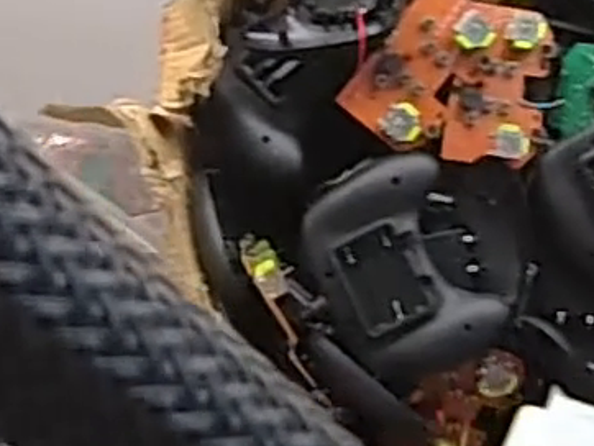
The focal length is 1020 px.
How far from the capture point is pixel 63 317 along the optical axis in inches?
2.02

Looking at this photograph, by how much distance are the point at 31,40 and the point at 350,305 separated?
6.278 feet

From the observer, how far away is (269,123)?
607 millimetres

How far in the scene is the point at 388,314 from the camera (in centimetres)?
57.6

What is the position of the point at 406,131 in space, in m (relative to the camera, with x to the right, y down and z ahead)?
(0.062, -0.052, 0.575)

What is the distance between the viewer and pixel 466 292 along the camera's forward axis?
1.912 ft

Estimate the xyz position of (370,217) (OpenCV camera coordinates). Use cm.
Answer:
(4.2, -0.3, 57.7)

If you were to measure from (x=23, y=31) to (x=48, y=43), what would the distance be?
0.058 metres

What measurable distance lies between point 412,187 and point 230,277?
0.114 m

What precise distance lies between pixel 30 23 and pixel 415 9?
6.120ft

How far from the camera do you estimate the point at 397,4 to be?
55.8 cm

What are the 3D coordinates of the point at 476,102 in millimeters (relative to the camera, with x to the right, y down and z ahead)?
(105, -70, 590)

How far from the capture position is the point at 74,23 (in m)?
2.276

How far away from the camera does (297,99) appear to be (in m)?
0.618

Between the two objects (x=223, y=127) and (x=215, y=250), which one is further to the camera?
(x=223, y=127)

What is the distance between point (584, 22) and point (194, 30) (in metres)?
0.228

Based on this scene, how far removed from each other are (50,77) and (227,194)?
71.85 inches

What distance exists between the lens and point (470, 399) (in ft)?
1.977

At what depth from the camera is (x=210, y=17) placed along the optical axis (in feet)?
1.880
